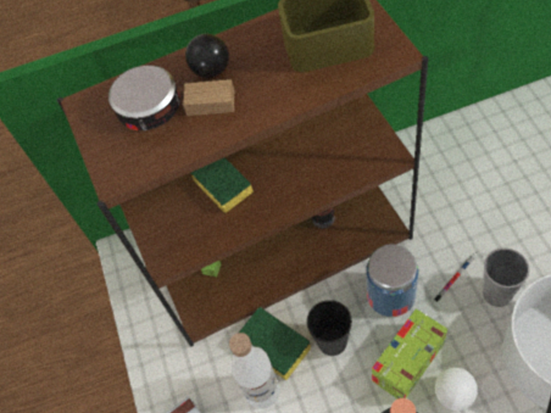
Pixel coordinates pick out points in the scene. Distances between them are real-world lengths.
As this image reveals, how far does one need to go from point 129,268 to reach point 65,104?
48.4 centimetres

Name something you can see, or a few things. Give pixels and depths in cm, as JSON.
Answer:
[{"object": "sponge", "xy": [277, 341], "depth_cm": 119.3}, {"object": "ball", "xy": [207, 56], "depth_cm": 88.0}]

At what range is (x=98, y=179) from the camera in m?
0.86

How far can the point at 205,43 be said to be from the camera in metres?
0.88

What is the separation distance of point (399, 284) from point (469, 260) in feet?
0.66

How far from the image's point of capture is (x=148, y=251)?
106.8cm

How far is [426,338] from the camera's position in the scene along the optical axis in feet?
3.69

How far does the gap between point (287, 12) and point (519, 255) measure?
1.847 feet

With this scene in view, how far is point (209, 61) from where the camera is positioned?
88.2cm

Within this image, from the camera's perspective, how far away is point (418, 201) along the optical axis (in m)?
1.34

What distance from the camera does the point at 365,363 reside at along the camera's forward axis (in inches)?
46.77

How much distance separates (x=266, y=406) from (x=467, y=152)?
635 mm

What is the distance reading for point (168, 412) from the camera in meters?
1.16

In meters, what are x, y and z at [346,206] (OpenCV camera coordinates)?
(0.137, 0.000, 1.336)

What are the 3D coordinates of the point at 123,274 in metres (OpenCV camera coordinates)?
(-0.289, 0.130, 1.339)
